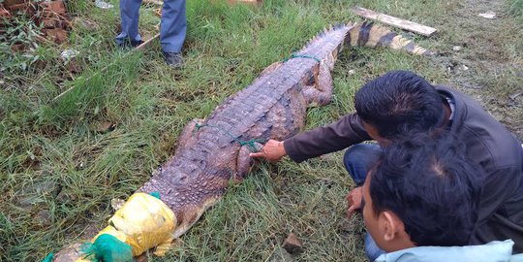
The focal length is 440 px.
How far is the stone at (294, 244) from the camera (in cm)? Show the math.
Edges: (286, 236), (301, 252)
Real size ≈ 12.4 cm
Apparent size = √((301 - 286)² + (252 - 236)²) = 22 px
Distance = focal length × real size / apparent size = 440 × 12.4 / 22 = 248.0 cm
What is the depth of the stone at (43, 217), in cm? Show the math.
Edges: (34, 218), (51, 218)
Real size ≈ 10.0 cm
Apparent size = 51 - 34 = 17 px
Distance = focal length × real size / apparent size = 440 × 10.0 / 17 = 258.8 cm
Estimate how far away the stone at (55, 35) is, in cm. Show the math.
Edges: (43, 32), (67, 32)
Real size ≈ 21.3 cm
Apparent size = 67 - 43 = 24 px
Distance = focal length × real size / apparent size = 440 × 21.3 / 24 = 390.5 cm
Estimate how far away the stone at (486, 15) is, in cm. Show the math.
Edges: (477, 15), (496, 15)
Real size ≈ 22.8 cm
Apparent size = 496 - 477 = 19 px
Distance = focal length × real size / apparent size = 440 × 22.8 / 19 = 528.0 cm
